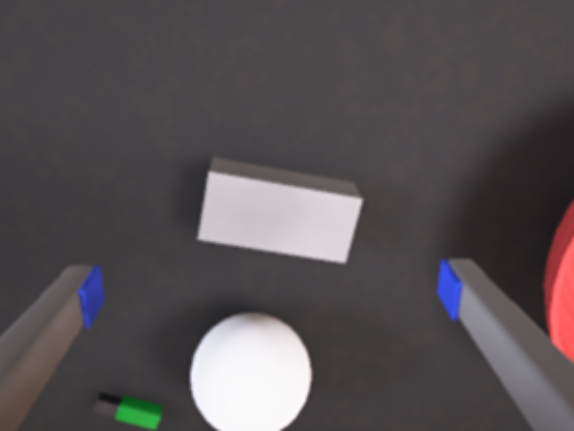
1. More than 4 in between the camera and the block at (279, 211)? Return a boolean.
True
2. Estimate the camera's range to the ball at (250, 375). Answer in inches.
9.0 in.
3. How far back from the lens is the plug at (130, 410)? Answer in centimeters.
28.4 cm.
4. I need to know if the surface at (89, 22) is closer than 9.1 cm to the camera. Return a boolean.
False
